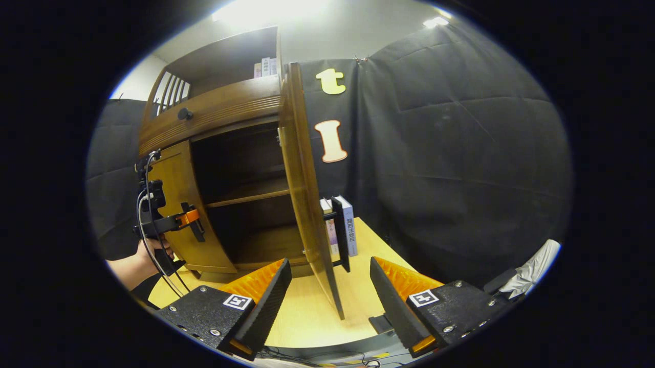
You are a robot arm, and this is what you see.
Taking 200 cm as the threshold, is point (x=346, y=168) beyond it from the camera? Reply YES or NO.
NO
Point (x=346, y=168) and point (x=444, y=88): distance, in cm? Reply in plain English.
I'd say 83 cm.
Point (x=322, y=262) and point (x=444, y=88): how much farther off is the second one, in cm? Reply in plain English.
24 cm behind.
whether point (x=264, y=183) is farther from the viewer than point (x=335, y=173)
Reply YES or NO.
NO
